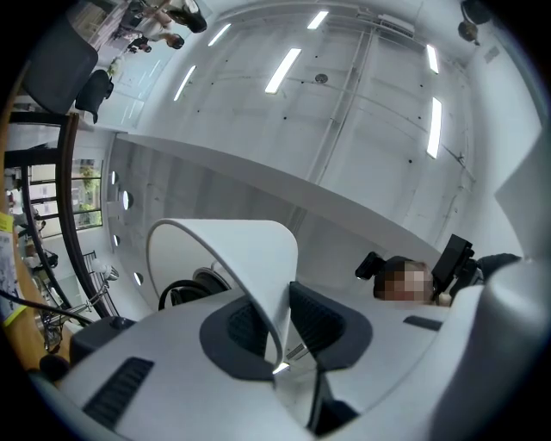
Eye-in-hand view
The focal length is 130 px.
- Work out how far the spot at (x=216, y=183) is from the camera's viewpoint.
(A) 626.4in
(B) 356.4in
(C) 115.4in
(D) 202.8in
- (C) 115.4in
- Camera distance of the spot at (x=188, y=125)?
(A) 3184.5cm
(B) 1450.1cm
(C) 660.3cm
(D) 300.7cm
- (D) 300.7cm
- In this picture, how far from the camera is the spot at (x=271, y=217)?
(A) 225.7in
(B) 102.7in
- (B) 102.7in
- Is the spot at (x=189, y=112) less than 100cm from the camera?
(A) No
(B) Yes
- (A) No
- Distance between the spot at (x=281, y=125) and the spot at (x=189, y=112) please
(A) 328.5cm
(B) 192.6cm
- (A) 328.5cm
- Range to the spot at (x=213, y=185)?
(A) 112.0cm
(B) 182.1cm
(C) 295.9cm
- (C) 295.9cm
